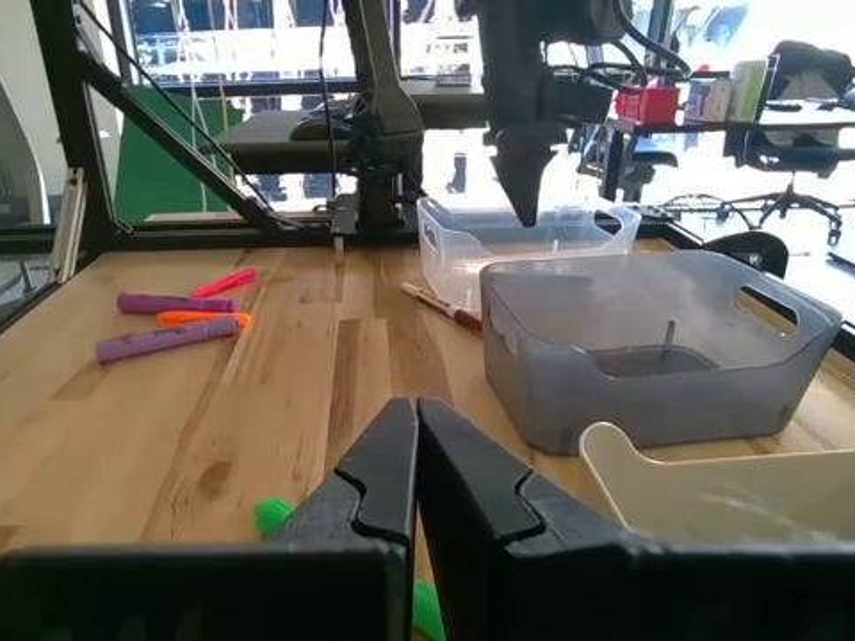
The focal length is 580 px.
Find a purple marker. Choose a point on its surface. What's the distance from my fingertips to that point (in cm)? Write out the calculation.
Where the fingertips would meet: at (422, 419), depth: about 10.9 cm
Purple marker: at (154, 340), depth: about 49.1 cm
Ahead = object depth - fingertip depth = 49.1 - 10.9 = 38.2 cm
Right of the fingertips: about -19.1 cm
Down from the fingertips: about -0.2 cm
Total distance = sqrt(ahead^2 + right^2 + down^2) = sqrt(38.2^2 + (-19.1)^2 + (-0.2)^2) = 42.7 cm
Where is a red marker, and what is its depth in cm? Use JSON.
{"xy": [237, 278], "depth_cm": 62.9}
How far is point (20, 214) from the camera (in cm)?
208.8
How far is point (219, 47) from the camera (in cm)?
379.9
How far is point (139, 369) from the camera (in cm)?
47.0
